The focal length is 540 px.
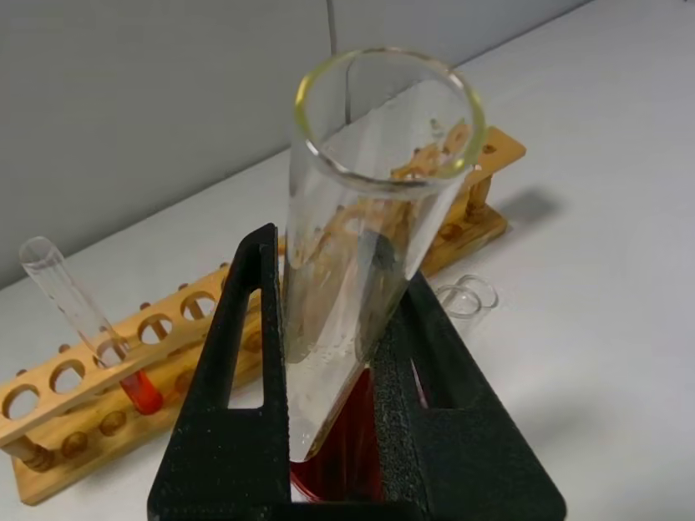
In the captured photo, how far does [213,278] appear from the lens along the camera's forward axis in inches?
13.46

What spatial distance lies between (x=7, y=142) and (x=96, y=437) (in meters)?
0.245

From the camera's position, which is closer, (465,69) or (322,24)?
(322,24)

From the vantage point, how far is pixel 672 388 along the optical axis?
1.215 feet

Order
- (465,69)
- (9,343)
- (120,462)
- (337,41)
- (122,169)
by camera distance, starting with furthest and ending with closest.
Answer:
(465,69) > (337,41) > (122,169) > (9,343) > (120,462)

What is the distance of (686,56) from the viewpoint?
0.601 m

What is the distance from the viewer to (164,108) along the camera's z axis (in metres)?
0.461

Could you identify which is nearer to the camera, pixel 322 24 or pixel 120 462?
pixel 120 462

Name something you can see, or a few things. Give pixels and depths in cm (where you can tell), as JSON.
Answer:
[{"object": "clear test tube", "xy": [364, 231]}, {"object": "wooden rack", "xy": [76, 397], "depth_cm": 29.5}]

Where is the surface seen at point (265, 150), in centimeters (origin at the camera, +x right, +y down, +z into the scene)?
(-8.7, -11.4, 55.2)

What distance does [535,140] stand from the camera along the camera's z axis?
1.760 feet

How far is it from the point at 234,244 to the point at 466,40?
1.159 ft

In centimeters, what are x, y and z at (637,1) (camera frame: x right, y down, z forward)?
(33.5, -30.3, 67.9)

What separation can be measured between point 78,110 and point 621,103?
50.4 centimetres

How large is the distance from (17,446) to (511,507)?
33.9 cm

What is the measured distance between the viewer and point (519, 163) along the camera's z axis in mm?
517

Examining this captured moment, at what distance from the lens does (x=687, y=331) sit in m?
0.396

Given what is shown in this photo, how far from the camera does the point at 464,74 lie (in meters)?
0.619
